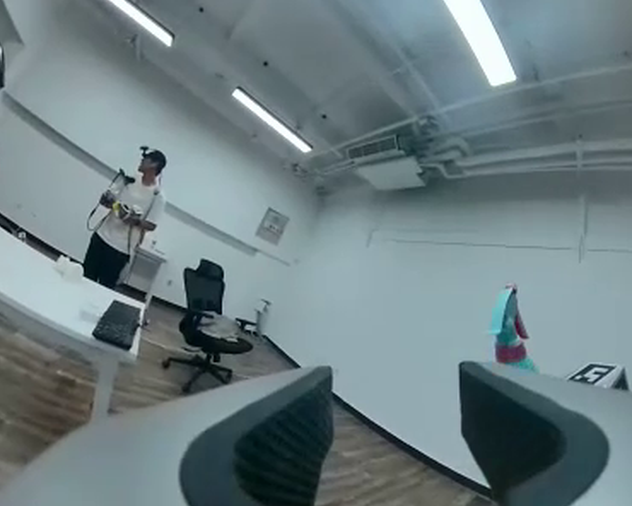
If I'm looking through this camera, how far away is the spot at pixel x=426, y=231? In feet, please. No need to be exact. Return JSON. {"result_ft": 12}
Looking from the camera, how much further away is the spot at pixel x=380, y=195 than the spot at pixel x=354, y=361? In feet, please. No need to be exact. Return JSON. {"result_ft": 4}
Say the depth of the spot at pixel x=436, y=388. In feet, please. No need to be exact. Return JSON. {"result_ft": 8}
